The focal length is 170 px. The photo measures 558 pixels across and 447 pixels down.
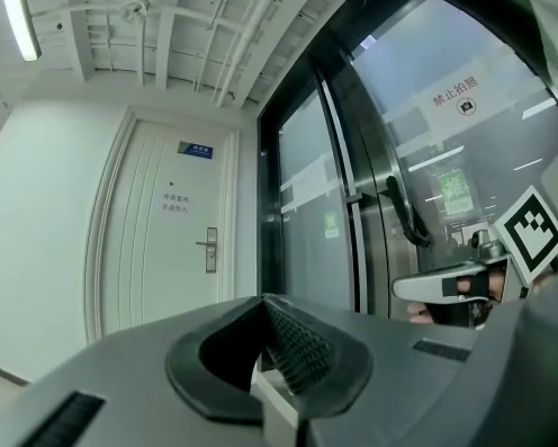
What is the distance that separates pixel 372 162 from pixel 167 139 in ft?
4.75

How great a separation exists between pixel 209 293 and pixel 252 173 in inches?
40.43

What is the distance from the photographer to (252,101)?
1622 millimetres

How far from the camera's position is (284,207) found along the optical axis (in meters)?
1.28

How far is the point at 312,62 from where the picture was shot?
95.1 cm

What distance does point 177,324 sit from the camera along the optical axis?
67 mm

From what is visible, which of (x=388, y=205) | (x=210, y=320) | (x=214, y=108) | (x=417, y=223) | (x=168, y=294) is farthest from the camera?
(x=214, y=108)

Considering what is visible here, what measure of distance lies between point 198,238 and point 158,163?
0.66 m

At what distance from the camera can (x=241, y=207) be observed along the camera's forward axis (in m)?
1.31

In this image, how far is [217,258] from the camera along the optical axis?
46.21 inches

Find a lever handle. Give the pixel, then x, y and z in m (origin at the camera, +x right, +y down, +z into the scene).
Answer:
(208, 244), at (-0.506, 0.160, 1.158)

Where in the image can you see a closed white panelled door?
[159,265]

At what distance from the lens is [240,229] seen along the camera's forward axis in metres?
1.27

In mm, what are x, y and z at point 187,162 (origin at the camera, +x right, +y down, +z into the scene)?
(-722, -483, 1174)

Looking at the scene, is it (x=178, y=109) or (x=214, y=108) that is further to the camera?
(x=214, y=108)

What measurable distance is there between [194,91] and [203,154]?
2.457 feet

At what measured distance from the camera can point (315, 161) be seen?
1003mm

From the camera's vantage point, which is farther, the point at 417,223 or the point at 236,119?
the point at 236,119

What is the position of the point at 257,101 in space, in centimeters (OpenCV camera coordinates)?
(-22.3, -137.5, 163.7)
